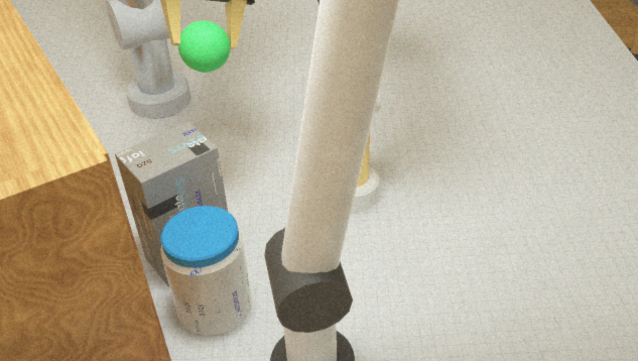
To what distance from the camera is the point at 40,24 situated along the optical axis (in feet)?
4.311

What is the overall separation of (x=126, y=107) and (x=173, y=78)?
0.315 ft

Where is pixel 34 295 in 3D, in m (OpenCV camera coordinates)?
(-0.215, 0.087, 0.502)

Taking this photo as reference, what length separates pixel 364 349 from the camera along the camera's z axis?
2.342ft

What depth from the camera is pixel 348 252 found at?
32.37 inches

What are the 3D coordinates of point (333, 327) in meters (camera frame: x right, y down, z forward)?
(0.014, 0.139, 0.616)

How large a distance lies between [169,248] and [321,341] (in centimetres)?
18.1

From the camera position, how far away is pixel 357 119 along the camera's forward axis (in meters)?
0.452

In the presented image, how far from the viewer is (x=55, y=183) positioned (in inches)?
18.01

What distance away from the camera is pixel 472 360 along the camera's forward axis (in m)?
0.698

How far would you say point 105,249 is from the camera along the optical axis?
514mm

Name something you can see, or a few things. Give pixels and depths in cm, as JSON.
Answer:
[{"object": "ball", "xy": [204, 46], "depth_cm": 69.2}, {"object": "jar", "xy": [207, 269], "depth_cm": 66.4}, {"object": "box", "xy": [169, 183], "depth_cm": 70.1}]

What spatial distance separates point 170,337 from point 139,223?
13.6cm

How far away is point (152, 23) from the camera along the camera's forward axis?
0.963 m

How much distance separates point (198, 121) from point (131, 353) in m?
0.516
